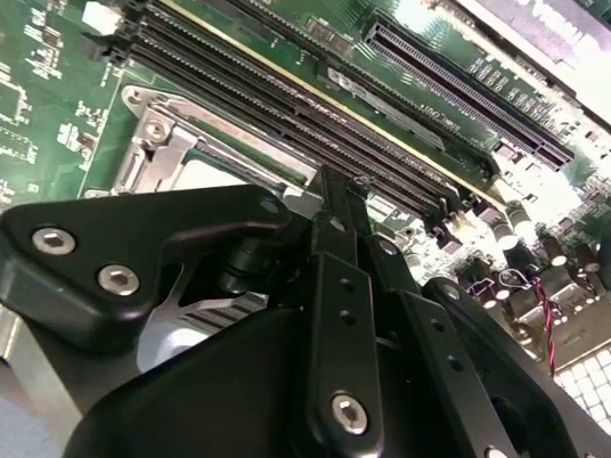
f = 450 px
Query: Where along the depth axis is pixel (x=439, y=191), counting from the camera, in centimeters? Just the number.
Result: 18.0
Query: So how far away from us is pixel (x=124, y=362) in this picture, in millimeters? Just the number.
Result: 70
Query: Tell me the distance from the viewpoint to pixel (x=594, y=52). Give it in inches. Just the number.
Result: 3.2
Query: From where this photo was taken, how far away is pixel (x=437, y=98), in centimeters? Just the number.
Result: 16.1
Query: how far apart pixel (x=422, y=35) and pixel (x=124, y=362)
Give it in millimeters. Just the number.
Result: 132
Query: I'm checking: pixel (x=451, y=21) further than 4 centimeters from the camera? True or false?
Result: true
